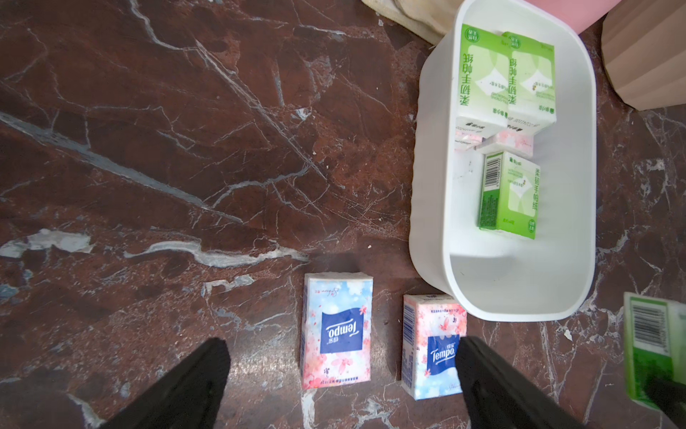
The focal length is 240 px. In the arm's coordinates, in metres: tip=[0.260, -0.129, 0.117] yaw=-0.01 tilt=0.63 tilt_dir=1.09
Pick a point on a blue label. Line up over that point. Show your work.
Blue label: at (341, 326)
Spot straight below the gripper: (304, 297)
Gap right in the picture: about 0.026 m
Gap up in the picture: about -0.020 m
Picture right, in the arm's axes = (cos(yaw), sin(yaw)) = (cos(-0.01), sin(-0.01)) = (1.000, -0.010)
Picture up, in the arm's axes = (-sin(yaw), cos(yaw)) = (0.010, 1.000)
Move = gap right * picture right + gap up * picture up = 0.026 * (1.000, -0.010) + (-0.020) * (0.010, 1.000) = (0.026, -0.020) m
Goal = tip + move = (0.260, -0.129) + (0.026, -0.020) = (0.286, -0.149) m
Length of the move = sqrt(0.026^2 + (-0.020)^2) = 0.033 m
Lined up to begin with (within 0.02 m)? 0.033 >= 0.02, so no
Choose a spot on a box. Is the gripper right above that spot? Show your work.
Box: at (508, 212)
Spot straight below the gripper: (304, 297)
Gap right in the picture: about 0.191 m
Gap up in the picture: about 0.063 m
Picture right, in the arm's axes = (cos(yaw), sin(yaw)) = (cos(-0.01), sin(-0.01)) = (1.000, -0.010)
Picture up, in the arm's axes = (-sin(yaw), cos(yaw)) = (0.010, 1.000)
Move = gap right * picture right + gap up * picture up = 0.191 * (1.000, -0.010) + 0.063 * (0.010, 1.000) = (0.192, 0.061) m
Goal = tip + move = (0.260, -0.129) + (0.192, 0.061) = (0.452, -0.068) m
Length of the move = sqrt(0.192^2 + 0.061^2) = 0.201 m
Lined up (within 0.02 m)? 0.201 >= 0.02, so no
